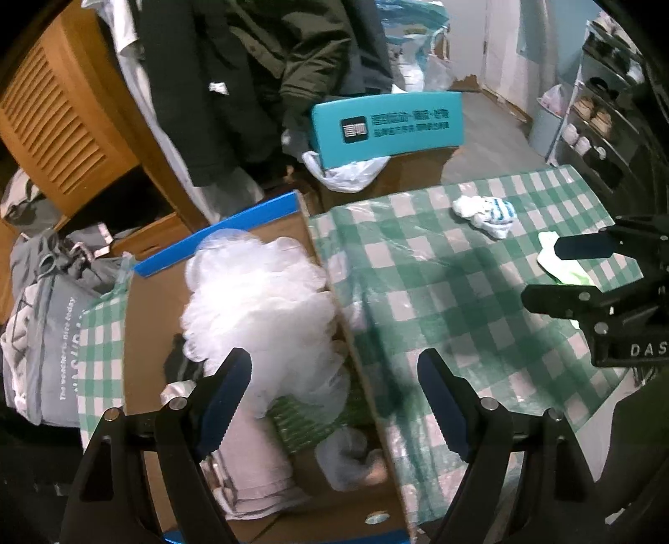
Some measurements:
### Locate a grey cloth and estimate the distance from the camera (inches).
(x=255, y=469), 6.9 in

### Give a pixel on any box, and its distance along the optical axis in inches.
(x=341, y=457), 6.9 in

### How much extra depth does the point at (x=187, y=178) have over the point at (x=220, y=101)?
Around 5.6 in deeper.

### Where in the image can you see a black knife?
I can't spot any black knife.

